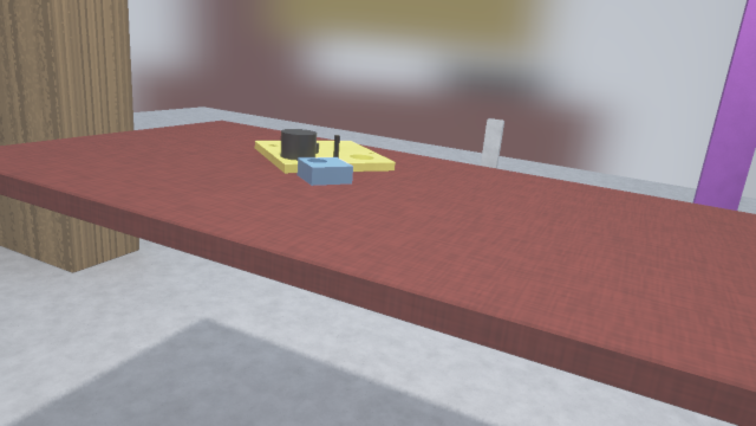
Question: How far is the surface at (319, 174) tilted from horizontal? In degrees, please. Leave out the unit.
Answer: 90

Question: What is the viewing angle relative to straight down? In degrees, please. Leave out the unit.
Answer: 73

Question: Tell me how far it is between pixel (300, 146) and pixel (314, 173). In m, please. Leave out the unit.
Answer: 0.092

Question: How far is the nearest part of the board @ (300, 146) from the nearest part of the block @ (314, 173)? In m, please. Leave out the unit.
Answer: 0.013

